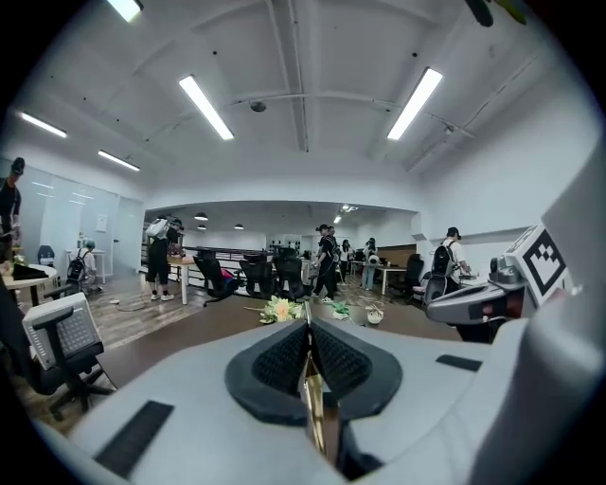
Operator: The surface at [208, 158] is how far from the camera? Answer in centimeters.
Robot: I'd say 303.9cm.
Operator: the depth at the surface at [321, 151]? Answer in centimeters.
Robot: 290.7cm, roughly.
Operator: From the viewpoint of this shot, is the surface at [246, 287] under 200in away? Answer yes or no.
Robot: yes
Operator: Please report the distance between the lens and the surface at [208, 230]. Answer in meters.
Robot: Looks like 4.630m.
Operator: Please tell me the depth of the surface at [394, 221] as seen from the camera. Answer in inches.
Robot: Its depth is about 157.7in.
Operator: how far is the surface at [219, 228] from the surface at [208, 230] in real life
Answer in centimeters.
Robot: Roughly 45.0cm.
